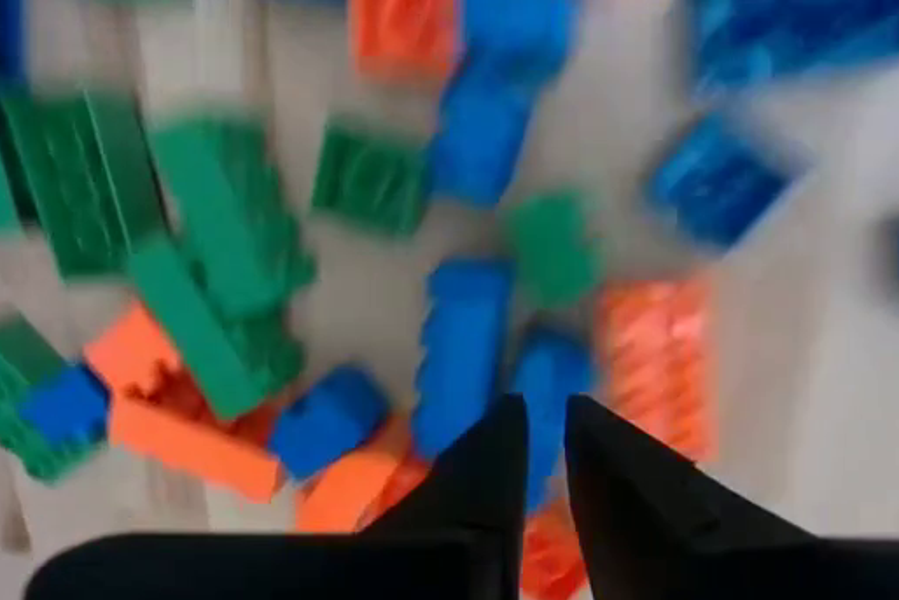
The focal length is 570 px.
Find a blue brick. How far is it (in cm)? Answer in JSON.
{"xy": [714, 189], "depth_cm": 16.3}
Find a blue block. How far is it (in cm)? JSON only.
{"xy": [469, 282], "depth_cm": 17.0}
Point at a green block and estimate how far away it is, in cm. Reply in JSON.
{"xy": [373, 174], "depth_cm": 17.5}
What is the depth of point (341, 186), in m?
0.177
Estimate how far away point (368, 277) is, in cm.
20.5
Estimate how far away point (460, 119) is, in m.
0.156
